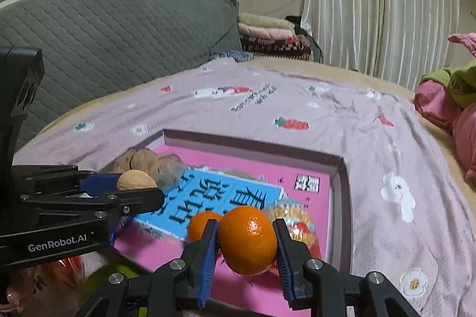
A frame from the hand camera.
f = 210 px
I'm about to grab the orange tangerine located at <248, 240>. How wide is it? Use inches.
1.1 in
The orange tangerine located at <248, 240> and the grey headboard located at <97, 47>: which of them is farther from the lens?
The grey headboard
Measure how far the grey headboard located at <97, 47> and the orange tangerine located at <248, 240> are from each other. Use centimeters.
93.1 cm
